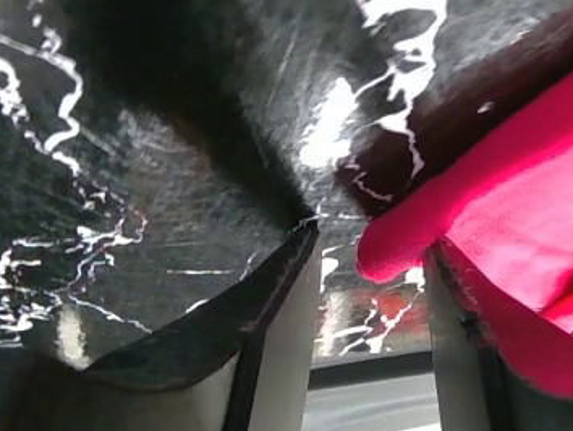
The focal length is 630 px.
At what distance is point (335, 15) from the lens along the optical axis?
0.089 m

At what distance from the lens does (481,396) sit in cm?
7.6

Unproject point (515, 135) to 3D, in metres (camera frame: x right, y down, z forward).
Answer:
(0.043, -0.015, 0.115)

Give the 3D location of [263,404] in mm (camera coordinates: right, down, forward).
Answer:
(-3, 25, 89)

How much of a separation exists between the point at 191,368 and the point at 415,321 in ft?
0.557

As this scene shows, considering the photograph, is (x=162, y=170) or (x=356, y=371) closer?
(x=162, y=170)

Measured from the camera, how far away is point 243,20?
0.087 metres

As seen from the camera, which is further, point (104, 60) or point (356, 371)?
point (356, 371)

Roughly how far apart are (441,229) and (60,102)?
0.075 metres

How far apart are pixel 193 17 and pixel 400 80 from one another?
0.122 feet

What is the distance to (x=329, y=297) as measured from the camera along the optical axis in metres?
0.190

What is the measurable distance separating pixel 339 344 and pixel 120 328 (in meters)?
0.085

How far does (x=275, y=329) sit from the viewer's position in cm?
9.6

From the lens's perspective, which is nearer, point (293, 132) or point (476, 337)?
point (476, 337)

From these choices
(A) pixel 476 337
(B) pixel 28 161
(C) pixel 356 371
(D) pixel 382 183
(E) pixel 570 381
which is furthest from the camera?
(C) pixel 356 371

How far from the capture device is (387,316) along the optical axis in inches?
8.53

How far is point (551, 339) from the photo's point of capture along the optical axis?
8.1 centimetres

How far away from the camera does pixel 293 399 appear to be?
0.394 feet

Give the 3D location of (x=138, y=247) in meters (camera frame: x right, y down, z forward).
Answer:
(-0.031, 0.006, 0.140)

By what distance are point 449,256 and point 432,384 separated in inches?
8.70

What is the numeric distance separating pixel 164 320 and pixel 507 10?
12.4 centimetres

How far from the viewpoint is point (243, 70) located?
0.096 m

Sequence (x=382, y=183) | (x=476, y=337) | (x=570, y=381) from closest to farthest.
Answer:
(x=570, y=381) < (x=476, y=337) < (x=382, y=183)
